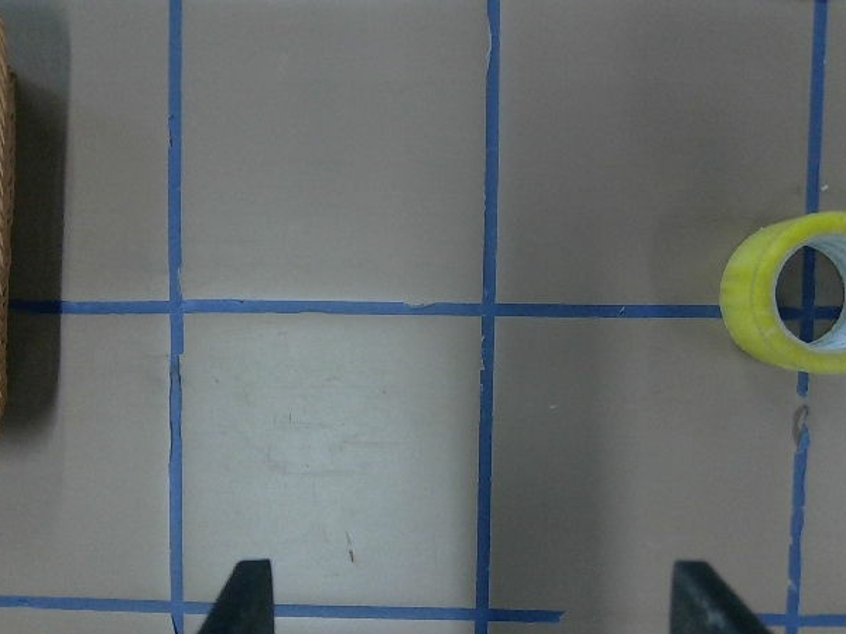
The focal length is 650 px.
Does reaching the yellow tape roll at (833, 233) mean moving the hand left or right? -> To center on the yellow tape roll at (833, 233), the arm must translate right.
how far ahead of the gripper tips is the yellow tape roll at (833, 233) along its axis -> The gripper's remaining advance to be level with the yellow tape roll at (833, 233) is 303 mm.
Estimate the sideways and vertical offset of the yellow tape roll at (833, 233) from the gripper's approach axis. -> The in-plane displacement from the gripper axis to the yellow tape roll at (833, 233) amounts to 272 mm to the right and 98 mm up.
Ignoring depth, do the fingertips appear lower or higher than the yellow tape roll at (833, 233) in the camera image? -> The fingertips are lower in the camera image.
